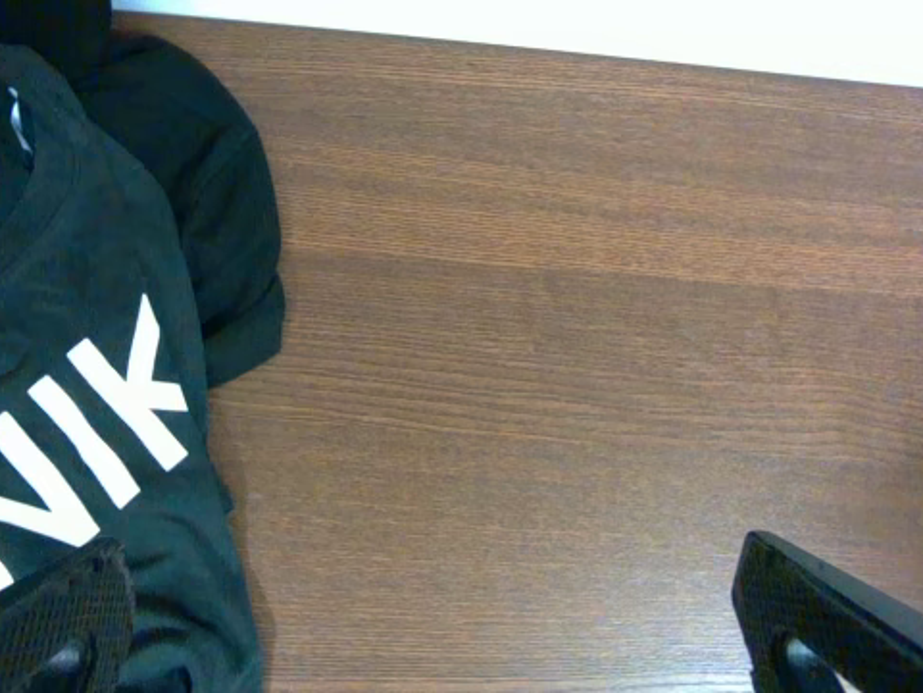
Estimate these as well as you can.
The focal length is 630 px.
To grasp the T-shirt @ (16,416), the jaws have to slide left.
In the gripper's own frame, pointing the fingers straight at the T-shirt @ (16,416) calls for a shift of 229 millimeters to the left and 109 millimeters down.
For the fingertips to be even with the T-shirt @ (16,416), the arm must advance 214 millimeters.
